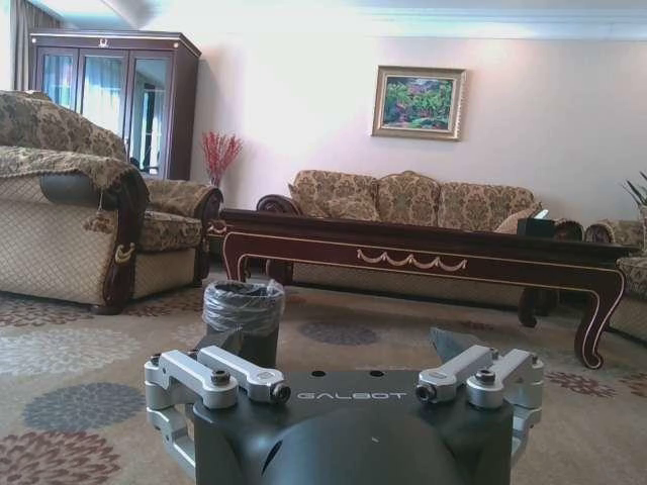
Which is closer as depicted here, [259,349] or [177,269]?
[259,349]

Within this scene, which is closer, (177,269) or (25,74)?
(177,269)

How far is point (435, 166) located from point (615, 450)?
2.995 meters

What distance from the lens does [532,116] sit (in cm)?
350.2

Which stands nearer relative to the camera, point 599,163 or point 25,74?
point 599,163

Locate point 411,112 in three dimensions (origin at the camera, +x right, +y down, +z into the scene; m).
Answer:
(0.864, -1.229, 3.657)

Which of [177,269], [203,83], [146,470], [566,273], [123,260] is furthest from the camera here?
[203,83]

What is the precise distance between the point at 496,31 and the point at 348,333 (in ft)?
10.641

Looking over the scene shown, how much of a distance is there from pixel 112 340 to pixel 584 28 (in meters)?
4.269

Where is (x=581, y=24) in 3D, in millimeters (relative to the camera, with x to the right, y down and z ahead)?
(2284, -1917, 3408)

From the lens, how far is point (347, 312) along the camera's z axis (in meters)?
2.239

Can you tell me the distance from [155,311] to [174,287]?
412 millimetres

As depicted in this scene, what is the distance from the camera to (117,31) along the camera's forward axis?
3614 mm

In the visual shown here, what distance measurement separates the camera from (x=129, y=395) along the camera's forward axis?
0.997m

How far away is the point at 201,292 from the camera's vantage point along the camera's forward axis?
2379 mm

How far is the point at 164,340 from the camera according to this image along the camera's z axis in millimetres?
1455

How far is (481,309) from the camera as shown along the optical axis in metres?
2.710

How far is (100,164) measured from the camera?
1.526m

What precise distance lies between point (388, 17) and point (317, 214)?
6.778ft

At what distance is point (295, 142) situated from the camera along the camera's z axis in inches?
151.51

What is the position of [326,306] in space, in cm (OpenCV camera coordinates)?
(4.4, 36.3, 234.7)

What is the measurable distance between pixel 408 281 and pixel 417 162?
4.729ft

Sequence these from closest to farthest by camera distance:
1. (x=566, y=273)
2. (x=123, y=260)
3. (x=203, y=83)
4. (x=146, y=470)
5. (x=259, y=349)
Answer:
1. (x=146, y=470)
2. (x=259, y=349)
3. (x=566, y=273)
4. (x=123, y=260)
5. (x=203, y=83)
